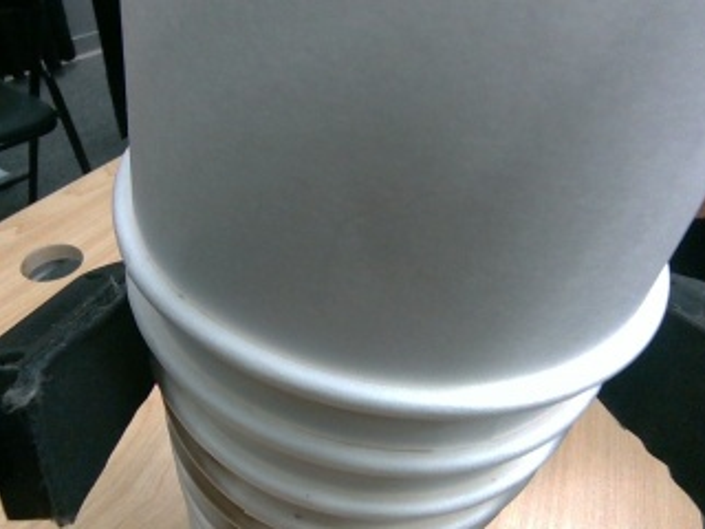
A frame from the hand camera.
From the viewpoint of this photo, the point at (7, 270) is 39.4 cm away.
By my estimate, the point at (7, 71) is 158.5 cm from the camera.
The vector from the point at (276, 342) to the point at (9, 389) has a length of 3.9 cm.
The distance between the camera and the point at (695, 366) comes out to 7.3 cm.
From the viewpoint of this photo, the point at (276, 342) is 5.1 cm away.
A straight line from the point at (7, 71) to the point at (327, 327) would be 206.4 cm long.
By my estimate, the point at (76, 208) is 46.7 cm from the camera.
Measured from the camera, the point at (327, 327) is 4.8 cm away.
